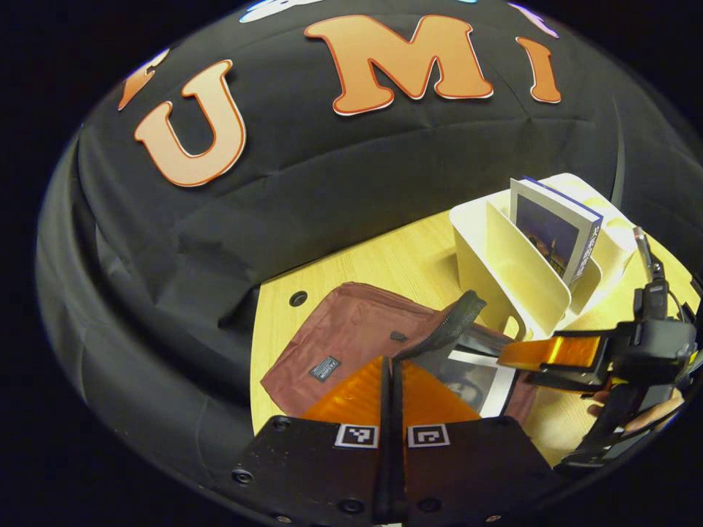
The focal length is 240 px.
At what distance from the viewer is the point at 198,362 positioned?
0.557 meters

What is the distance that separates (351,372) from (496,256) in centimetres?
36.0

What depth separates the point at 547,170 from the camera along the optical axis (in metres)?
0.528

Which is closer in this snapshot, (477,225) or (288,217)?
(477,225)

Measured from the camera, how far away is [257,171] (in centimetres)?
44.3

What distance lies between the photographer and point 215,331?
598 mm

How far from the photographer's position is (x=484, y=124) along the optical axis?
1.330ft

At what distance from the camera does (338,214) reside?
0.571 meters

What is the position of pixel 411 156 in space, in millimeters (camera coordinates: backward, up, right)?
(-465, 276, 128)

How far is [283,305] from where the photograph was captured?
623 mm

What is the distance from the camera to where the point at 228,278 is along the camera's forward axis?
671 mm

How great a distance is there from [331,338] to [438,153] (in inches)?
19.73

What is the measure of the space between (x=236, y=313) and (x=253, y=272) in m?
0.156

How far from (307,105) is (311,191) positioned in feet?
0.728

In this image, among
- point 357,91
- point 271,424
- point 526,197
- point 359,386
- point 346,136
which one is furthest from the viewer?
point 346,136

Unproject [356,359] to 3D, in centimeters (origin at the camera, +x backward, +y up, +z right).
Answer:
(-33.7, -16.8, 0.5)

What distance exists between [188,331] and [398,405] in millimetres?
719

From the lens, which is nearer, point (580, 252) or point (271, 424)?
point (271, 424)

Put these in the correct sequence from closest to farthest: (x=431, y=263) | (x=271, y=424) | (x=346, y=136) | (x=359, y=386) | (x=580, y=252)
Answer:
(x=271, y=424) < (x=359, y=386) < (x=580, y=252) < (x=346, y=136) < (x=431, y=263)

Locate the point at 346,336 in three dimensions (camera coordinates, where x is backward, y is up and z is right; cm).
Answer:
(-36.6, -13.4, -1.1)

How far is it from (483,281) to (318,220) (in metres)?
0.415

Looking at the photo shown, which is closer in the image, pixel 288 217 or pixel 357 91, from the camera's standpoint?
pixel 357 91

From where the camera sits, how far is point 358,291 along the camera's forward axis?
398 millimetres
